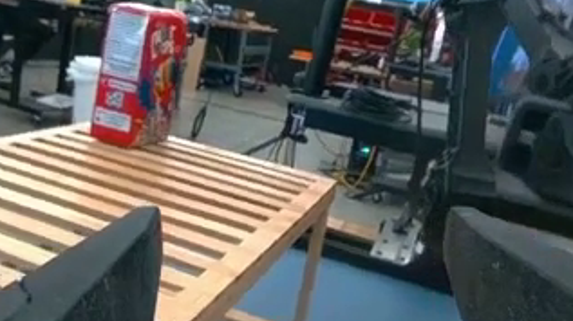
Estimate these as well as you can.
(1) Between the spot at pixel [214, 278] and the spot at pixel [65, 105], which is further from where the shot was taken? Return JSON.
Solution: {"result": "spot at pixel [65, 105]"}
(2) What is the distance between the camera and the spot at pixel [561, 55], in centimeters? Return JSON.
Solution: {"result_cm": 58}
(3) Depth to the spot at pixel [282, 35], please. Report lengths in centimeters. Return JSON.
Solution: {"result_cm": 525}
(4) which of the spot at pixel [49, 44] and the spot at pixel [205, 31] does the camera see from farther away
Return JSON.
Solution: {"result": "spot at pixel [205, 31]"}
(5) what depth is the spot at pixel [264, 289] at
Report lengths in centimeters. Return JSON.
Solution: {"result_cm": 68}
